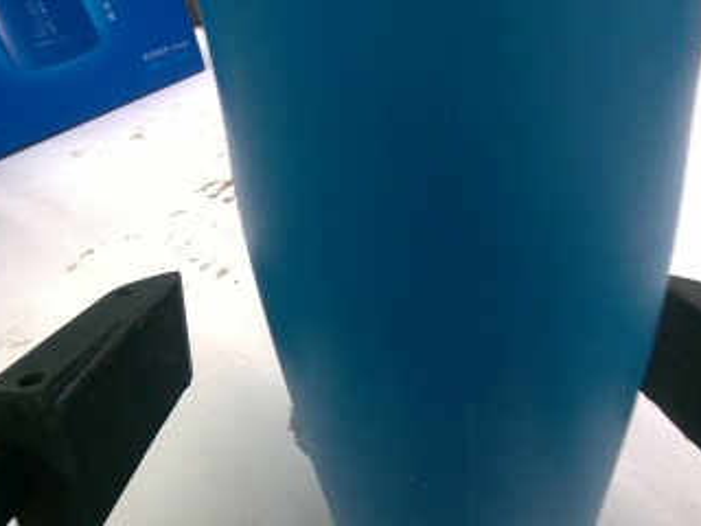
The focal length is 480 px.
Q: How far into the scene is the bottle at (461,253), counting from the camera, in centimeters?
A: 3.6
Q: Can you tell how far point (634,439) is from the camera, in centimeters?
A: 11.8
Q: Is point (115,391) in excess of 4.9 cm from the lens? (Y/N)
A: Y
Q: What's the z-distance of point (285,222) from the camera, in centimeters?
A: 4.2
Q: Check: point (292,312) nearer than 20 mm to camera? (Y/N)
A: N
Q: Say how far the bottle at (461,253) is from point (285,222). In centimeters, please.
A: 1.6
